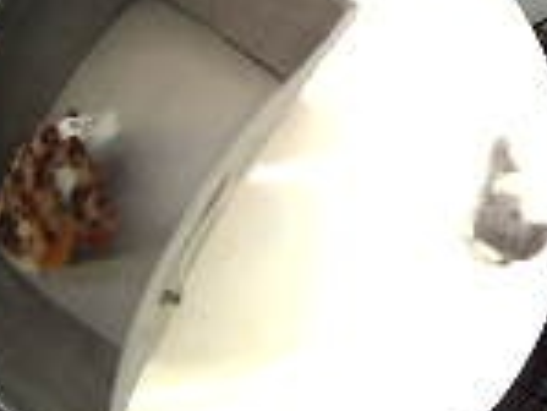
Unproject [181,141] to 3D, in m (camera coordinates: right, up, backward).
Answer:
(-0.089, 0.059, -0.269)

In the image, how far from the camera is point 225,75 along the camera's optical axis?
10.83 inches

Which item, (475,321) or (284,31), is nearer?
(284,31)

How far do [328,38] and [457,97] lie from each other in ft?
0.99

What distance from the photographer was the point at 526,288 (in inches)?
13.18

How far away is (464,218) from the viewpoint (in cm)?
31.8

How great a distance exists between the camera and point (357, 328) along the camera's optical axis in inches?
11.79

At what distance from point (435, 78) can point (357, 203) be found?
21.2cm

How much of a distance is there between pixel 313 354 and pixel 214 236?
6.65 inches

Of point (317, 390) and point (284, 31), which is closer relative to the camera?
point (284, 31)

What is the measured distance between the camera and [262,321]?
0.946ft

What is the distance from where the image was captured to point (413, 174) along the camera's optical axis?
31.0cm

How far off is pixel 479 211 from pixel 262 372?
357 millimetres

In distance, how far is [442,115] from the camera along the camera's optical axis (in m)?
0.32

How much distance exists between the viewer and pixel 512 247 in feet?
0.82

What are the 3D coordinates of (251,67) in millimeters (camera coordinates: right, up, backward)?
(-30, 138, -278)

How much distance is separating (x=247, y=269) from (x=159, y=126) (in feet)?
0.53

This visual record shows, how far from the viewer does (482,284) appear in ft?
1.06

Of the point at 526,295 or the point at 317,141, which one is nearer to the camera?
the point at 317,141

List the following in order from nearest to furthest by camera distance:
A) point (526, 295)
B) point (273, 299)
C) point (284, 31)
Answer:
point (284, 31) < point (273, 299) < point (526, 295)

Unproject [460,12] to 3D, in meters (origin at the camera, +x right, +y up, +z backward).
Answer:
(0.264, 0.329, -0.323)

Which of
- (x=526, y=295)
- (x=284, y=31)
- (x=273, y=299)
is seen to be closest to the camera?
(x=284, y=31)

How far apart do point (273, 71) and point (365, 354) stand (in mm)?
337
